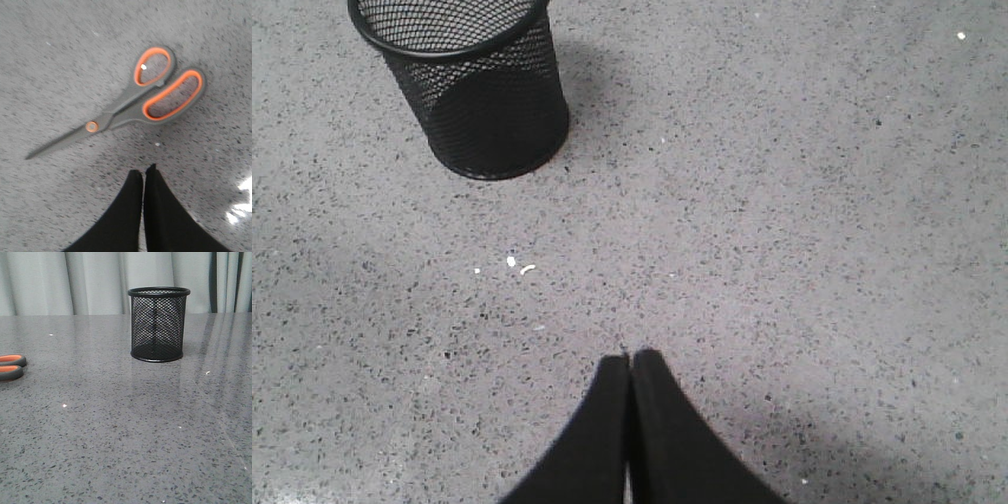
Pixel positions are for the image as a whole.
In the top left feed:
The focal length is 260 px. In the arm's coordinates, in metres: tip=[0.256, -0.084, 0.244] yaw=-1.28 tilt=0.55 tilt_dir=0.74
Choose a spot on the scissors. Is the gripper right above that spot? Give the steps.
Scissors: at (134, 104)
Where the gripper would land: (175, 170)
Gap right in the picture ≈ -0.042 m
Gap up in the picture ≈ 0.063 m
Picture right, in the arm's axes = (cos(yaw), sin(yaw)) = (cos(-1.28), sin(-1.28)) = (0.287, -0.958)
Picture up, in the arm's axes = (-sin(yaw), cos(yaw)) = (0.958, 0.287)
Move = gap right × picture right + gap up × picture up = -0.042 × (0.287, -0.958) + 0.063 × (0.958, 0.287) = (0.048, 0.058) m
New position = tip + move = (0.256, -0.084) + (0.048, 0.058) = (0.304, -0.026) m
Distance to move = √(0.048² + 0.058²) = 0.075 m
Lined up (within 0.02 m)? 0.075 ≥ 0.02, so no
